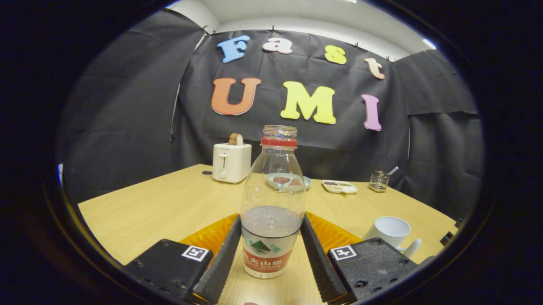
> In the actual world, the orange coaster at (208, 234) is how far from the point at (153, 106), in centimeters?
About 95.9 cm, straight-line.
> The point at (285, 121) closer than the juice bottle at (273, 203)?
no
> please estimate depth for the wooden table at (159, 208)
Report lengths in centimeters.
About 26.2 cm.
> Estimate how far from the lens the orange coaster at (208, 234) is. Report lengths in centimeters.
9.2 cm, roughly.
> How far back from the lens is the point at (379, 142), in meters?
Approximately 0.853 m.
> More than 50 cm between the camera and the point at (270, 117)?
yes
